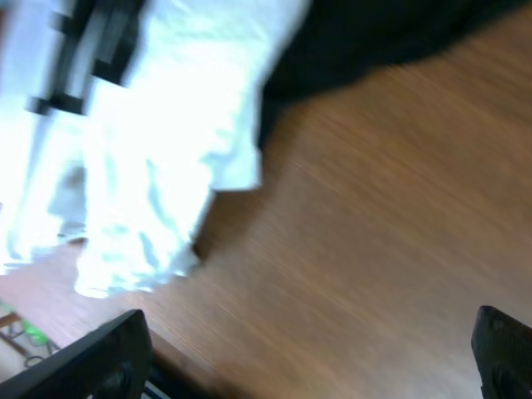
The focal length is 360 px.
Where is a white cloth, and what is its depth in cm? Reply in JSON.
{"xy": [108, 176], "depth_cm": 22.9}
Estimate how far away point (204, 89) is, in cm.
20.8
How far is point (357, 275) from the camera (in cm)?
25.9
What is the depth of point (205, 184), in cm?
22.4
